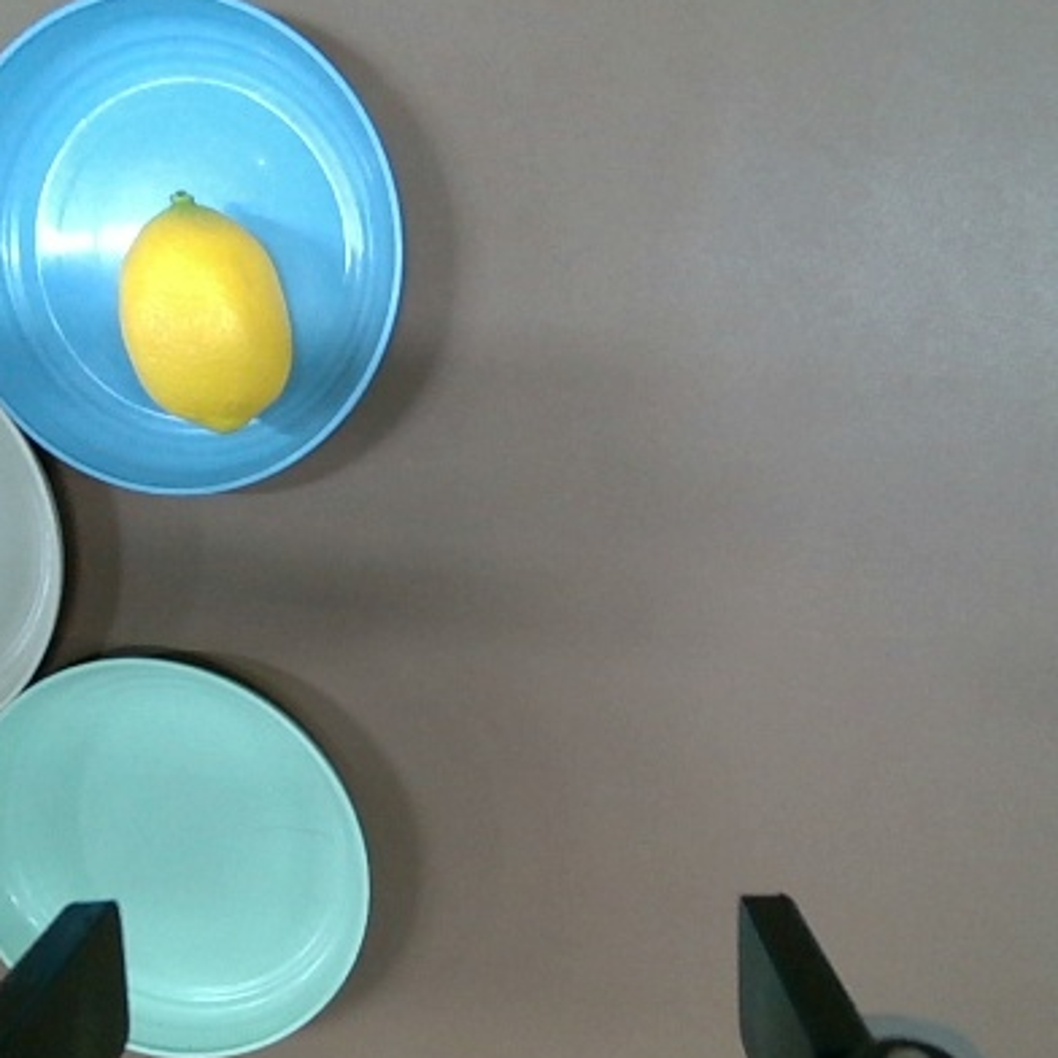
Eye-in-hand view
When the blue plate seen at <138, 95> is dragged toward the photo's centre, which side of it trails, right or left? -> left
In the sentence 'the lemon seen at <206, 325> is ___ than the blue plate seen at <138, 95>', which word makes the sentence true, smaller or bigger? -> smaller
